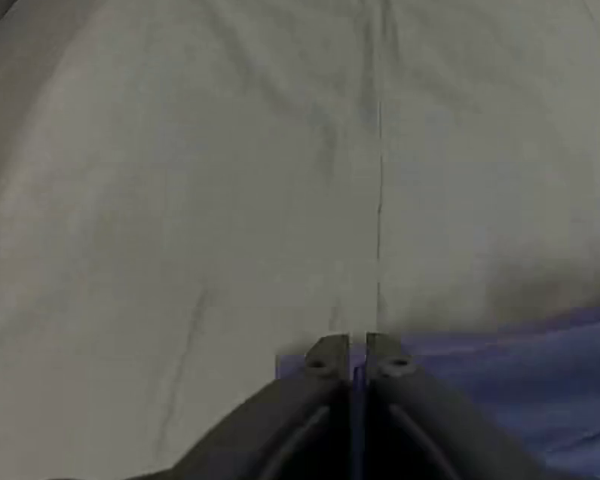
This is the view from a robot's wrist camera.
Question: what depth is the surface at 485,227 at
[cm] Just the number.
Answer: 28.1

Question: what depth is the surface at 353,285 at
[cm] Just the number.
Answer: 26.9

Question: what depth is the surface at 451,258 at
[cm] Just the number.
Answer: 27.2

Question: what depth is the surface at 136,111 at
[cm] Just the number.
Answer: 36.2

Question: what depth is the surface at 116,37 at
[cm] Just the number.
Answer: 43.0

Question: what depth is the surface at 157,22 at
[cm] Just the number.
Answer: 43.8

